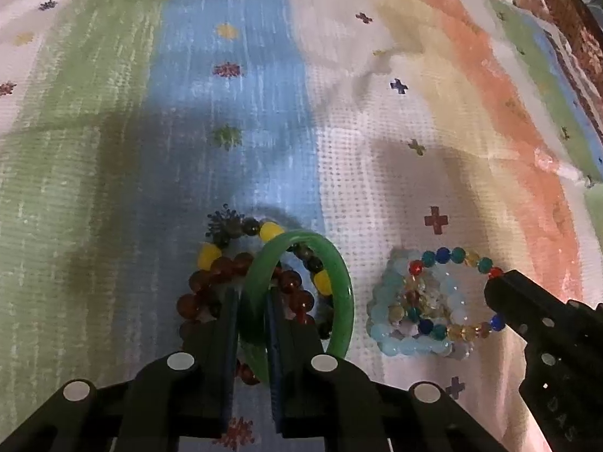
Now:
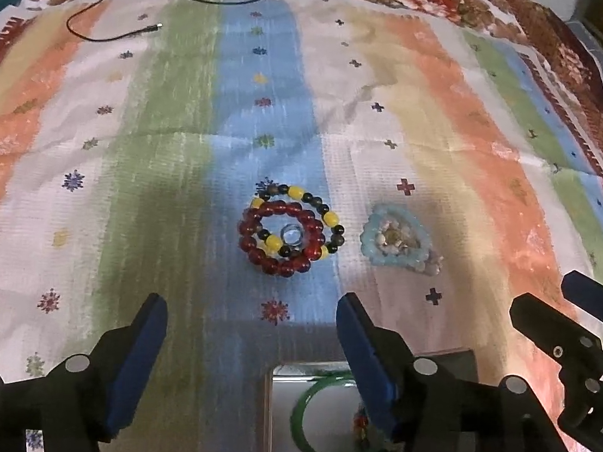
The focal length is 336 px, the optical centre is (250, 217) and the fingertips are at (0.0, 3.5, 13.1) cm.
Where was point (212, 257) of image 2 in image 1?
[135, 351]
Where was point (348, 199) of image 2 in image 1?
[355, 244]
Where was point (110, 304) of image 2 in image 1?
[6, 411]
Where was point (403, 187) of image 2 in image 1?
[433, 220]
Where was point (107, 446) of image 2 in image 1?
out of view
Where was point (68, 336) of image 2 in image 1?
out of view
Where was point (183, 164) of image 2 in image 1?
[94, 181]
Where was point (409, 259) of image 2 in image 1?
[434, 342]
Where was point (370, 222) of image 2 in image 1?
[383, 283]
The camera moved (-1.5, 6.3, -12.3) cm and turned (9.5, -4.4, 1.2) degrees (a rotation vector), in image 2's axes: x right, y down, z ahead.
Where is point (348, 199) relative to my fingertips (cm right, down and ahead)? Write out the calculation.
In image 1: (355, 244)
Lens distortion: small
Corrected for the turn = (355, 244) rotated by (-9.5, 4.4, -1.2) degrees = (389, 300)
Parallax in y = 300 - 199 = 101 px
Pixels from centre = 300 - 217 = 83 px
Depth = (focal length · move down - pixels from centre · move ahead) / parallax = (336 · 6.3 - 83 · (-12.3)) / 101 = (2116.8 - (-1020.9)) / 101 = 3137.7 / 101 = 31.1 cm
Right of the camera ≈ 9.4 cm
Down from the camera ≈ -1.8 cm
Offset = (right, down, depth) - fingertips = (9.4, -1.8, 31.1) - (0.0, 3.5, 13.1) = (9.4, -5.3, 18.0) cm
Between the fingers? no
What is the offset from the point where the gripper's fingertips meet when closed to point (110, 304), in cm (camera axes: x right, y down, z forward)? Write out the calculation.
In image 1: (6, 411)
Lens distortion: too large to triangulate
Estimated depth ≈ 23.8 cm
Right of the camera ≈ -10.8 cm
Down from the camera ≈ 6.7 cm
Offset = (right, down, depth) - fingertips = (-10.8, 6.7, 23.8) - (0.0, 3.5, 13.1) = (-10.8, 3.2, 10.7) cm
Between the fingers? no
